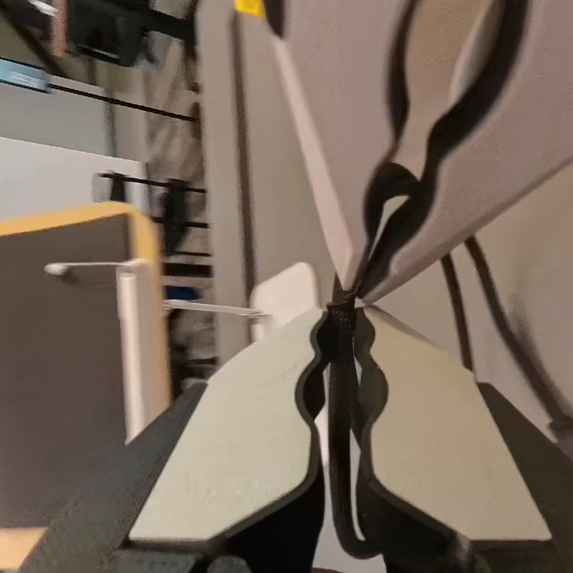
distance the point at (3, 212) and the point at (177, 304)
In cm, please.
Approx. 463.8 cm
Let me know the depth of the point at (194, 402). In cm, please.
Approx. 9.0 cm
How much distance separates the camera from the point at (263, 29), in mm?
Approx. 583 mm
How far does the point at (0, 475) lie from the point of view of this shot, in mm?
Approx. 420 mm
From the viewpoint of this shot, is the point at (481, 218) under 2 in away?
No
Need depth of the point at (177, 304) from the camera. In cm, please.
Approx. 43.6 cm
